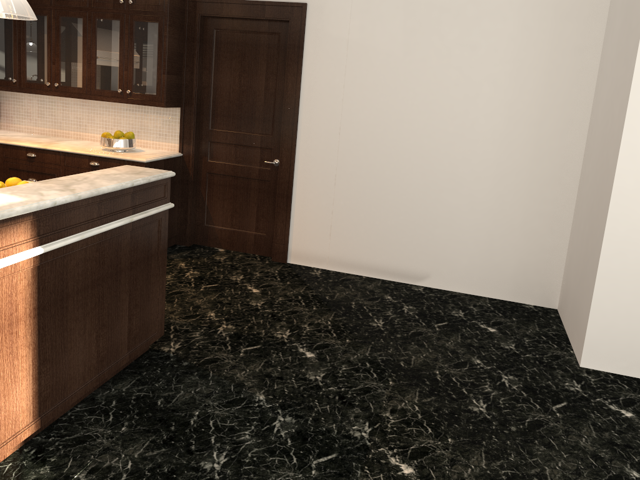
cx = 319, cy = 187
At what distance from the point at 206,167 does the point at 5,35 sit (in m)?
2.29

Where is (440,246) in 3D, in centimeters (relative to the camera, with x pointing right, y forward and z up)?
(104, 475, -51)

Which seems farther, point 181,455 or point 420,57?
point 420,57

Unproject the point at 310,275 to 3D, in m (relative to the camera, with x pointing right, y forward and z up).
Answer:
(-0.08, 4.86, -0.78)

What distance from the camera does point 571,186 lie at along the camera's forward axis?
14.4ft

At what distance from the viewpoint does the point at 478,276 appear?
15.4 feet

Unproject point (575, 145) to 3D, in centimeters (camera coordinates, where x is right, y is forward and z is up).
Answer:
(201, 434, 33)

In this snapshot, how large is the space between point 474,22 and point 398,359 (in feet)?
8.79

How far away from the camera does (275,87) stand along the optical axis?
5.02m

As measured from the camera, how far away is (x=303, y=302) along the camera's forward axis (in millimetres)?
4252

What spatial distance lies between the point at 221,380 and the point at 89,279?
954 mm

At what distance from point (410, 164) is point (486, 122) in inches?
27.9

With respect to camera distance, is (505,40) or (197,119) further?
(197,119)

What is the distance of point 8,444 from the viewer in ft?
7.24

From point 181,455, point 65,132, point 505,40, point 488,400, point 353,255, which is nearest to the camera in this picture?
point 181,455

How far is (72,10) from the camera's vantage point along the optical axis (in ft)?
16.5

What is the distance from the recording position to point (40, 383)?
2355mm

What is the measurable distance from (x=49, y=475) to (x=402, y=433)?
1.58 metres

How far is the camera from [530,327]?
4.14m

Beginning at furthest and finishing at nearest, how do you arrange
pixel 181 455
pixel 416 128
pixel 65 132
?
pixel 65 132 > pixel 416 128 > pixel 181 455

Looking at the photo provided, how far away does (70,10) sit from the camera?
198 inches

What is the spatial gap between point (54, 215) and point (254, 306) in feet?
6.70

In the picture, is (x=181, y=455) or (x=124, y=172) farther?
(x=124, y=172)
